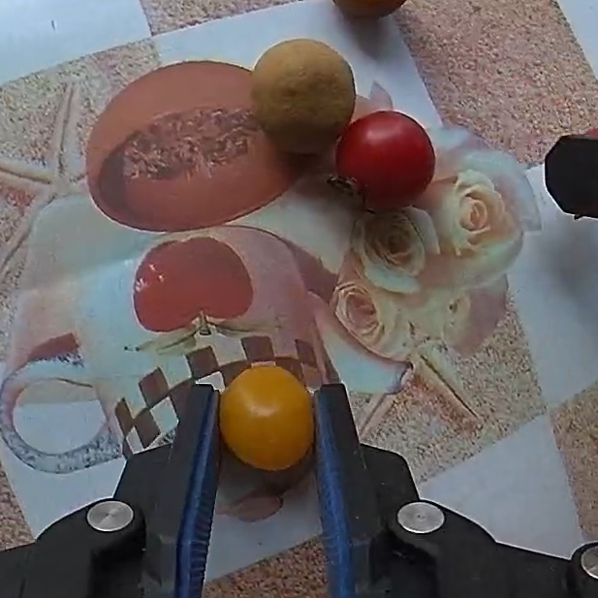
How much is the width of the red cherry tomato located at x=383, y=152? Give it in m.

About 0.022 m.

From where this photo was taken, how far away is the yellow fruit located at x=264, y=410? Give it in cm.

About 10.9 cm.

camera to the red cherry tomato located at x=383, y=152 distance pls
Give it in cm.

About 12.7 cm.

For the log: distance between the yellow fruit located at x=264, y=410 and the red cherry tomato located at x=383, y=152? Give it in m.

About 0.060 m.

